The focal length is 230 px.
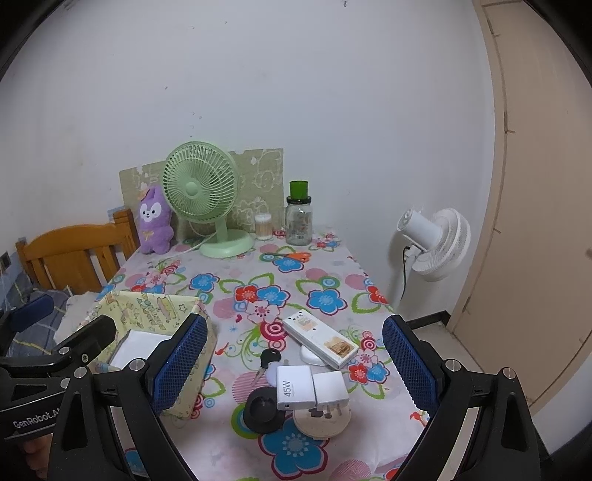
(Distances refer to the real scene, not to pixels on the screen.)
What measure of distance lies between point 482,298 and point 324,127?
46.59 inches

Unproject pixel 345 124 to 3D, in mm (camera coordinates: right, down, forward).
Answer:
(173, -435, 663)

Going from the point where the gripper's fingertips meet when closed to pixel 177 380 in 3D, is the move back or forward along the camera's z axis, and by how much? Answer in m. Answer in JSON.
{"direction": "back", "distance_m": 0.056}

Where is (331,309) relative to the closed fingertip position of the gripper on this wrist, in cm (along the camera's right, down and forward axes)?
(7.1, 7.2, 29.9)

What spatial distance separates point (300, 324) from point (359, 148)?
25.07 inches

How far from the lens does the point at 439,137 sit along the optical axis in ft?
2.323

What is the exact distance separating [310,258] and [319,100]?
1.679 ft

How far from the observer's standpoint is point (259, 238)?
72.7 centimetres

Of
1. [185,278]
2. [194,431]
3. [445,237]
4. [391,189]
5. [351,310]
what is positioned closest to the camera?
[194,431]

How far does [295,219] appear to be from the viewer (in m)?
0.650

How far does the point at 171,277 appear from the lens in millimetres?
530

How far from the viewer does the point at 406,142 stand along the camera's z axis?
71.1 centimetres

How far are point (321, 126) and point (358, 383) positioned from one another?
2.334 feet

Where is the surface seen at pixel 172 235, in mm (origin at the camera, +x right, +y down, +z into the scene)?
(-393, -60, 662)

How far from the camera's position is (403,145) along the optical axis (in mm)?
717

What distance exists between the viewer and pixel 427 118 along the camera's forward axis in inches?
26.25

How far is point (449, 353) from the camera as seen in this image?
40.35 inches

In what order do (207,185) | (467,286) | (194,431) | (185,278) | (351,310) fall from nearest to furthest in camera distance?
1. (194,431)
2. (351,310)
3. (207,185)
4. (185,278)
5. (467,286)

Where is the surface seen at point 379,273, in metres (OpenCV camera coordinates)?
(0.379, 0.088, 0.967)

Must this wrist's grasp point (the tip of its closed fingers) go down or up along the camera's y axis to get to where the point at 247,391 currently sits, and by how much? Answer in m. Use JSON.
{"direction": "down", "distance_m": 0.155}

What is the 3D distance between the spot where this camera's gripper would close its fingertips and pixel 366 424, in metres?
0.220

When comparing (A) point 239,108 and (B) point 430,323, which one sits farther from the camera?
(B) point 430,323

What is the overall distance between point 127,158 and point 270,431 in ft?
2.842

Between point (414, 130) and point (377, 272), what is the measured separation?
2.046 feet

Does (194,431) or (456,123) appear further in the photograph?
(456,123)

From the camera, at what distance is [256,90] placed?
1.883 feet

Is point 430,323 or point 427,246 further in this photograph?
point 430,323
